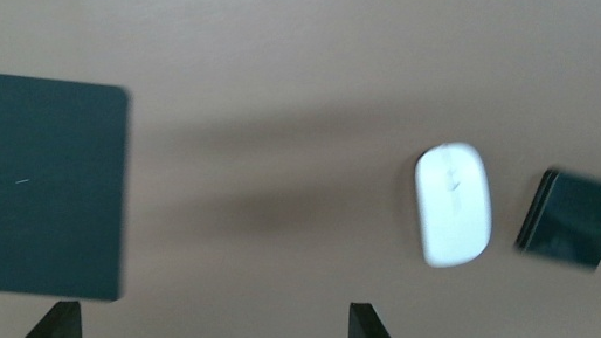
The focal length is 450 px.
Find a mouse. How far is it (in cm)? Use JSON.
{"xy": [453, 204], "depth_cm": 39.6}
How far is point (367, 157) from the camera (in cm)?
40.8
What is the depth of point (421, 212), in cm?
40.4
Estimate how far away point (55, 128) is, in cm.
39.9
